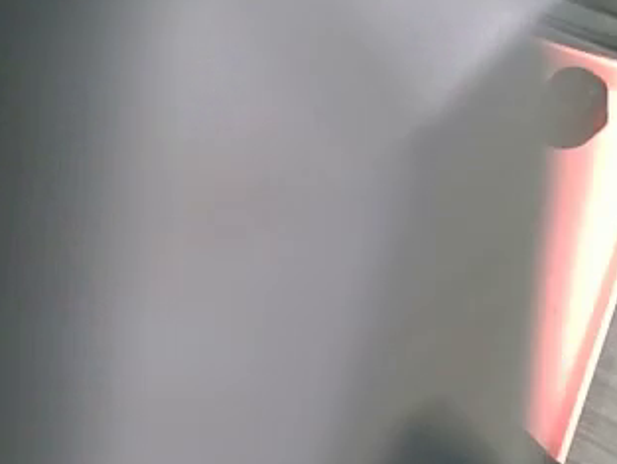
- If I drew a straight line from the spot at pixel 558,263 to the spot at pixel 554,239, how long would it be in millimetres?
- 11 millimeters
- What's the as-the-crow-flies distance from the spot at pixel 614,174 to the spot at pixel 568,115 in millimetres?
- 32 millimeters
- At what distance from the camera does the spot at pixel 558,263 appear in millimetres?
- 289 millimeters
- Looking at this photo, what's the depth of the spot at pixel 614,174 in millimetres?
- 309 millimeters
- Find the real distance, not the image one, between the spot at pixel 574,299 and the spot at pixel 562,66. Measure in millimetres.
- 113 millimeters
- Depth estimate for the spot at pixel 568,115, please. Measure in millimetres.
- 322 millimeters
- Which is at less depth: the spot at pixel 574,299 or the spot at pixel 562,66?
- the spot at pixel 574,299
